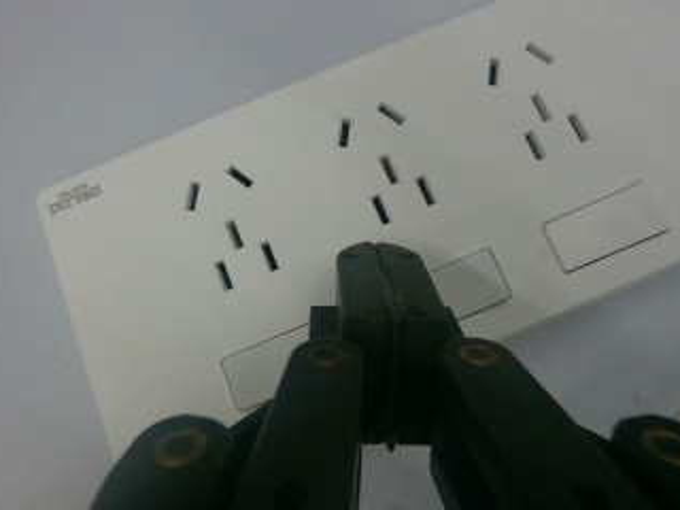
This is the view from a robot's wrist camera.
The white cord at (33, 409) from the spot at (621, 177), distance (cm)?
There isn't a white cord in this view.
